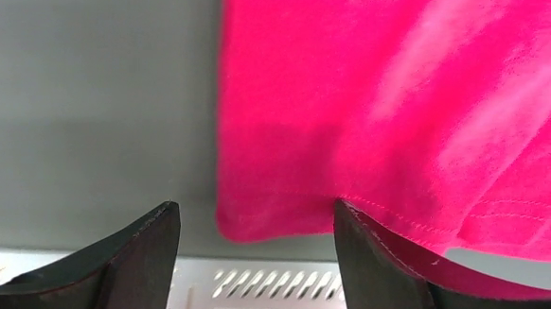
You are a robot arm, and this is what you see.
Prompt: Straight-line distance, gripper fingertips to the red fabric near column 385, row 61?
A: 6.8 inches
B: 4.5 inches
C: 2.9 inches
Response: C

